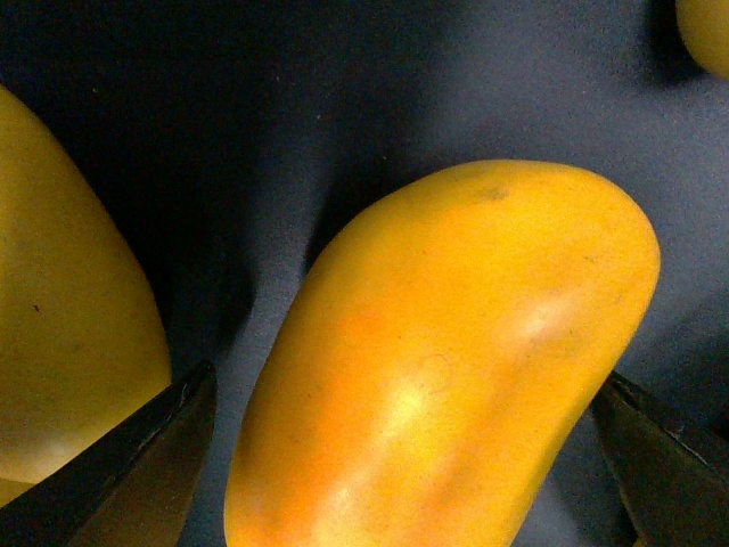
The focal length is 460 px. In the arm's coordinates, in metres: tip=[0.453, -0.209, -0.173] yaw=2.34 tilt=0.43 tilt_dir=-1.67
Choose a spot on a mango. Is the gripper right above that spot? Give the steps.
Mango: at (456, 365)
Spot straight below the gripper: (400, 380)
Offset right in the picture ≈ 0.013 m
Offset up in the picture ≈ 0.016 m
Picture right, in the arm's axes = (cos(yaw), sin(yaw)) = (cos(2.34), sin(2.34)) = (-0.696, 0.718)
Picture up, in the arm's axes = (-sin(yaw), cos(yaw)) = (-0.718, -0.696)
Move = offset right × picture right + offset up × picture up = 0.013 × (-0.696, 0.718) + 0.016 × (-0.718, -0.696) = (-0.021, -0.002) m
New position = tip + move = (0.453, -0.209) + (-0.021, -0.002) = (0.432, -0.211) m
Length of the move = √((-0.021)² + (-0.002)²) = 0.021 m
Lined up (within 0.02 m)? 0.021 ≥ 0.02, so no
